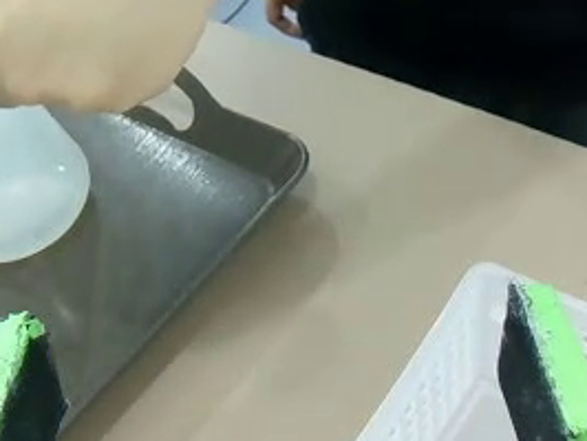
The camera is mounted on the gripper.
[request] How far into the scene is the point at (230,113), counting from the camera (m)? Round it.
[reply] 0.49 m, roughly.
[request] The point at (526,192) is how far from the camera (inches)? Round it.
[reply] 18 in from the camera.
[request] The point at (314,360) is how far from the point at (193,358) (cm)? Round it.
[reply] roughly 6 cm
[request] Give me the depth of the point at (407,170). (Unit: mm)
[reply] The depth is 482 mm.
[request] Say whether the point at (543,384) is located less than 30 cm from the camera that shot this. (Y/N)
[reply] Y
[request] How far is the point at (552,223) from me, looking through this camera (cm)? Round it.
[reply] It's about 44 cm away.
